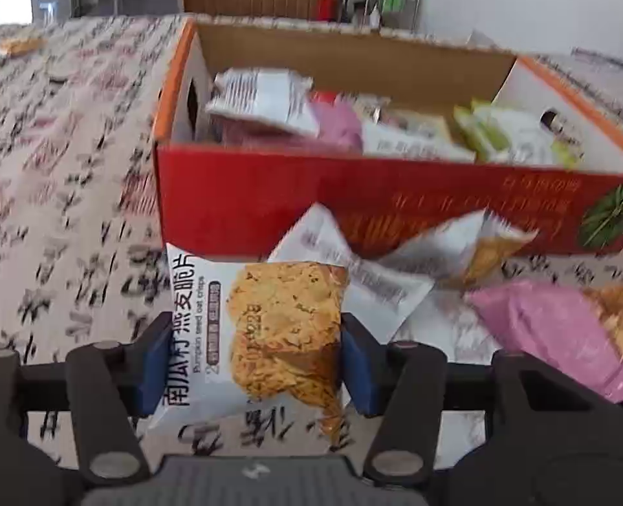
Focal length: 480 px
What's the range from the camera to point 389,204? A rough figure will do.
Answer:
24 cm.
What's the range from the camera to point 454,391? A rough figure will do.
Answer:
10 cm.
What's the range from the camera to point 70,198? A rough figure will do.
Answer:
28 cm.
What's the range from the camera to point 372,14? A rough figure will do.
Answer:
194 cm.
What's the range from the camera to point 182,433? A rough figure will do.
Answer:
18 cm.
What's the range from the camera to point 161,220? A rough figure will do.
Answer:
23 cm.
